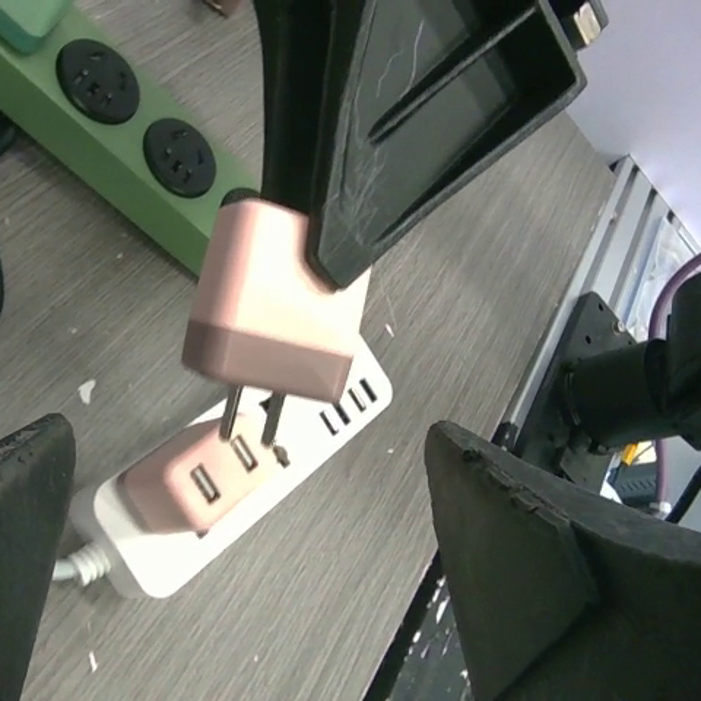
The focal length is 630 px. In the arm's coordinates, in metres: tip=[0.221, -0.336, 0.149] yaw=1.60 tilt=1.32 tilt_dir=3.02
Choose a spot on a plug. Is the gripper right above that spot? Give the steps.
Plug: pixel (273, 327)
Where the gripper would land: (152, 479)
Error right in the picture ≈ 0.003 m
Error up in the picture ≈ 0.024 m
Picture right, in the arm's axes = (cos(yaw), sin(yaw)) = (cos(1.60), sin(1.60)) = (-0.029, 1.000)
Picture up, in the arm's axes = (-sin(yaw), cos(yaw)) = (-1.000, -0.029)
Move = error right × picture right + error up × picture up = 0.003 × (-0.029, 1.000) + 0.024 × (-1.000, -0.029) = (-0.024, 0.002) m
Target = tip + move = (0.221, -0.336) + (-0.024, 0.002) = (0.197, -0.334) m
Length of the move = √((-0.024)² + 0.002²) = 0.024 m
Lined up (within 0.02 m)? 0.024 ≥ 0.02, so no
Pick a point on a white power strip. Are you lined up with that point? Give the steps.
White power strip: pixel (156, 561)
Where the gripper would land: (152, 479)
Error right in the picture ≈ 0.018 m
Error up in the picture ≈ -0.021 m
Picture right, in the arm's axes = (cos(yaw), sin(yaw)) = (cos(1.60), sin(1.60)) = (-0.029, 1.000)
Picture up, in the arm's axes = (-sin(yaw), cos(yaw)) = (-1.000, -0.029)
Move = error right × picture right + error up × picture up = 0.018 × (-0.029, 1.000) + (-0.021) × (-1.000, -0.029) = (0.020, 0.019) m
Target = tip + move = (0.221, -0.336) + (0.020, 0.019) = (0.241, -0.317) m
Length of the move = √(0.020² + 0.019²) = 0.028 m
Lined up (within 0.02 m)? 0.028 ≥ 0.02, so no
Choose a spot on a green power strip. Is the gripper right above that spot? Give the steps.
Green power strip: pixel (97, 146)
Where the gripper would land: (152, 479)
Error right in the picture ≈ -0.026 m
Error up in the picture ≈ 0.136 m
Picture right, in the arm's axes = (cos(yaw), sin(yaw)) = (cos(1.60), sin(1.60)) = (-0.029, 1.000)
Picture up, in the arm's axes = (-sin(yaw), cos(yaw)) = (-1.000, -0.029)
Move = error right × picture right + error up × picture up = -0.026 × (-0.029, 1.000) + 0.136 × (-1.000, -0.029) = (-0.135, -0.030) m
Target = tip + move = (0.221, -0.336) + (-0.135, -0.030) = (0.086, -0.366) m
Length of the move = √((-0.135)² + (-0.030)²) = 0.138 m
Lined up (within 0.02 m)? 0.138 ≥ 0.02, so no
